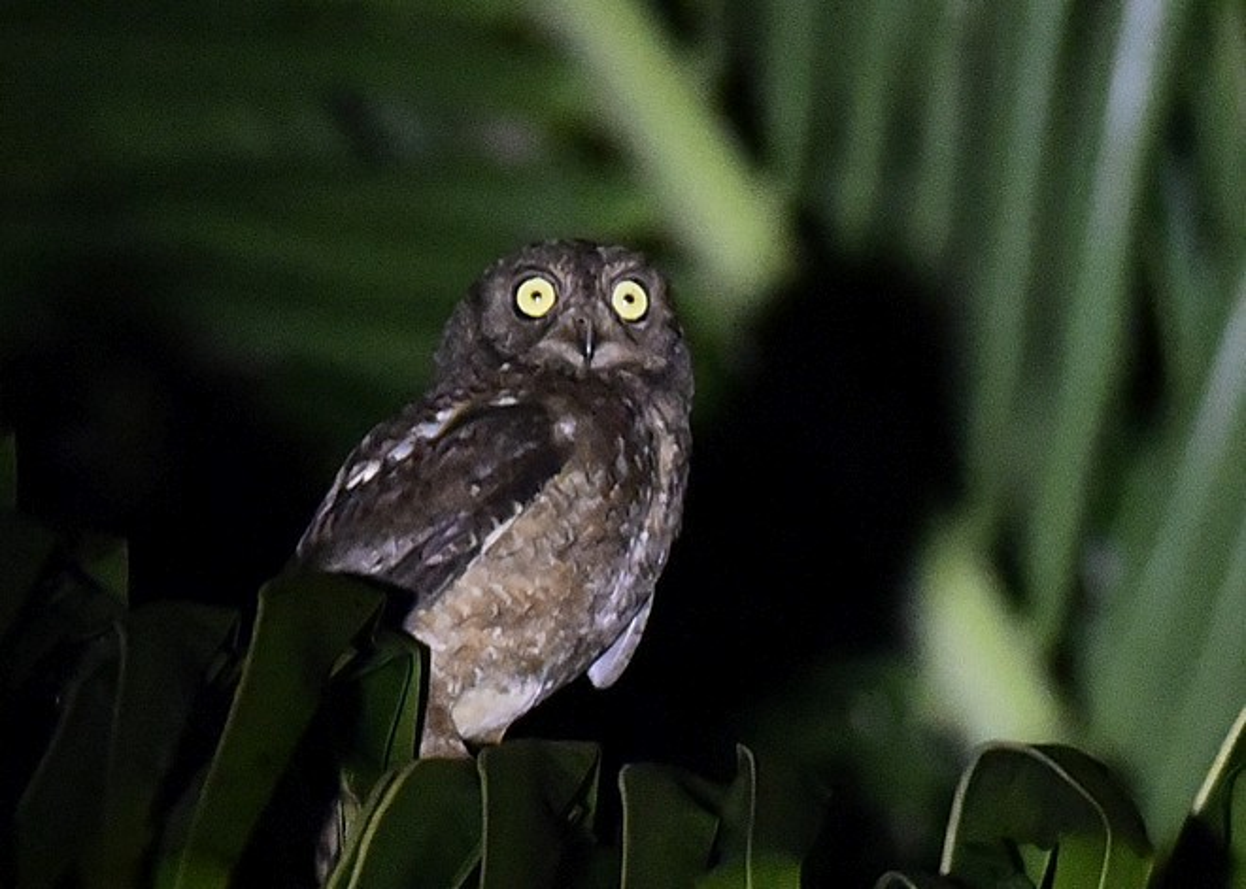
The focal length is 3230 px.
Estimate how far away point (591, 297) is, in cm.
99.0
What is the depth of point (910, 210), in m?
0.859
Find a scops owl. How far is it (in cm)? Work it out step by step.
Position in the image: (523, 487)
Edges: (433, 755), (606, 250)
Size in the image = sqrt((606 - 433)**2 + (755 - 250)**2) = 534 px
Real size ~ 15.5 cm
Depth = focal length * real size / size in the image = 3230 * 15.5 / 534 = 93.8 cm
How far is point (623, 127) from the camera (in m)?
0.889
